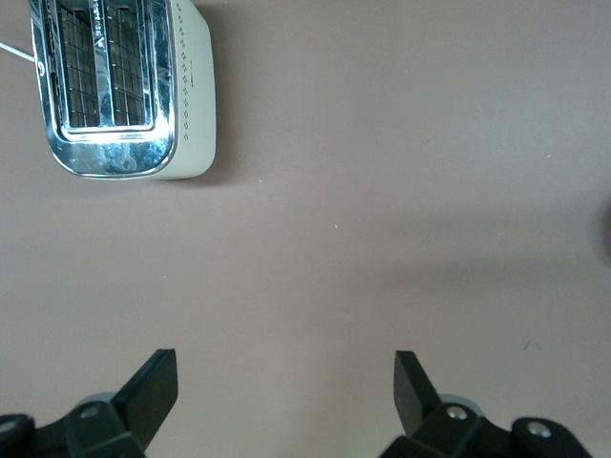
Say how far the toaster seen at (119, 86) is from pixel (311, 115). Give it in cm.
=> roughly 26.7cm
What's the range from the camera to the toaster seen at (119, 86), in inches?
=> I'd say 16.5in.
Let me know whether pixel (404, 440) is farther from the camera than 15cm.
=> no
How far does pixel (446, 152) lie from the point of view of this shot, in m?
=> That's 0.569m.
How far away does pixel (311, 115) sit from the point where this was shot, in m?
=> Pixel (311, 115) sits about 0.570m away.
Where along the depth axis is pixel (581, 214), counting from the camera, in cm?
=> Close to 57.3cm.
